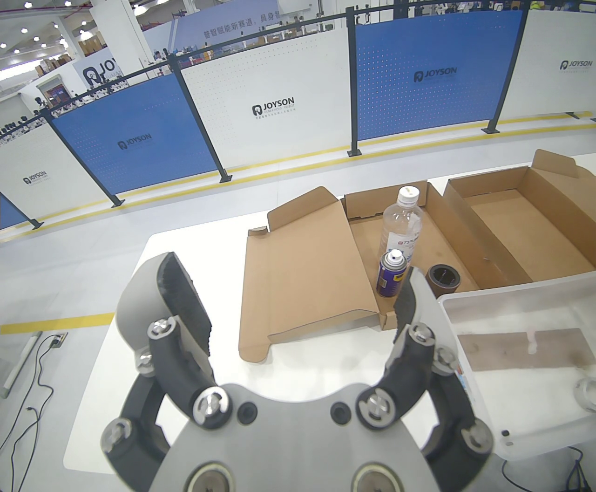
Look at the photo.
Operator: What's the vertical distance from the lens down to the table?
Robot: 0.419 m
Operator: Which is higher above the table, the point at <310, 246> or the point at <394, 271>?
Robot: The point at <394, 271>
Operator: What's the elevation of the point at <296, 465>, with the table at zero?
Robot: 0.349 m
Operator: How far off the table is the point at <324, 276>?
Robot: 0.044 m
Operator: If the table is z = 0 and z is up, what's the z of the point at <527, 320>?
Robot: 0.000 m
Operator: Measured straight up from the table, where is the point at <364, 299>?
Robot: 0.063 m
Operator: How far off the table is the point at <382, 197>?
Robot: 0.048 m
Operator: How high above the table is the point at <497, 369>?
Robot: 0.000 m
